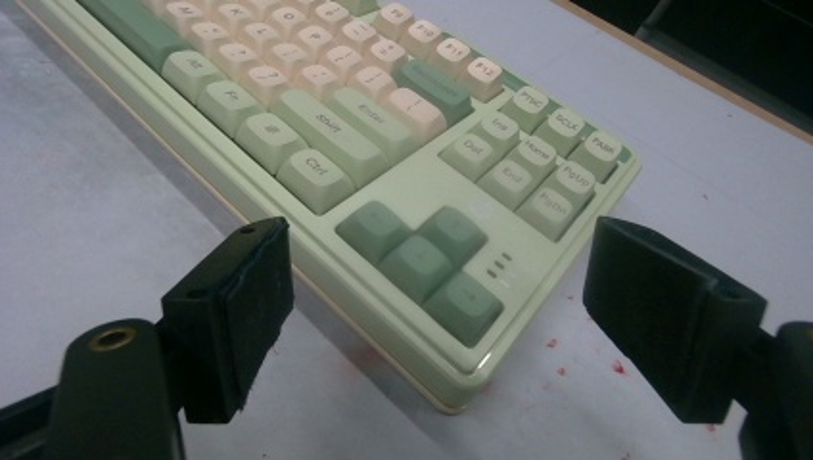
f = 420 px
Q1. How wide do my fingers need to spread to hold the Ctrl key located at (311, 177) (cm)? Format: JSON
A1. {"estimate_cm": 2}

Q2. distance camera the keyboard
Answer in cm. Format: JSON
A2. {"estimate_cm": 16}

